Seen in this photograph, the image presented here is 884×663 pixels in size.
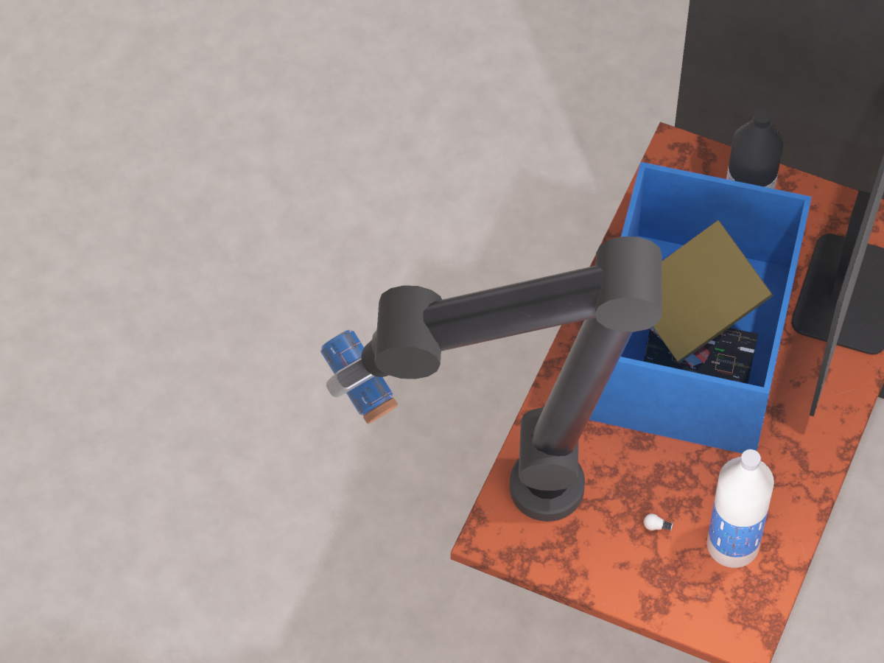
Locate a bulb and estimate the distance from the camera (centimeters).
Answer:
(656, 523), 407.5 centimeters

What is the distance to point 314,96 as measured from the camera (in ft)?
18.677

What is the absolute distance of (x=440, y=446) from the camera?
5.215 metres

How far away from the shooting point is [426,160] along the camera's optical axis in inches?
220.31

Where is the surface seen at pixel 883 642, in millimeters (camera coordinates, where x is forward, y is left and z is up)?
(4972, -904, -636)

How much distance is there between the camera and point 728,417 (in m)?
4.073

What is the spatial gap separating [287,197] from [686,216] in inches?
58.17

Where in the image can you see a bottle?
(739, 510)

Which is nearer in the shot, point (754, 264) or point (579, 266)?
point (754, 264)

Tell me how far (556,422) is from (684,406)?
30.9 centimetres

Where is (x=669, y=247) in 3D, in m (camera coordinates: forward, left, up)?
(4.379, -0.410, 0.152)

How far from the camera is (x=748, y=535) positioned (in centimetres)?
395.4

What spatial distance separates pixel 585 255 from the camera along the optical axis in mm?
5457

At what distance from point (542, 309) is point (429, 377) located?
1776 millimetres

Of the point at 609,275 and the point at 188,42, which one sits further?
the point at 188,42

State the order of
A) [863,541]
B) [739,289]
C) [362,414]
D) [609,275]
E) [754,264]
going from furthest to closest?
[863,541] > [754,264] > [739,289] > [362,414] > [609,275]

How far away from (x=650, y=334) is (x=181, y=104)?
1.852 meters

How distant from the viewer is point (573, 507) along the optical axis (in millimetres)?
4095

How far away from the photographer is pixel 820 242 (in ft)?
14.341
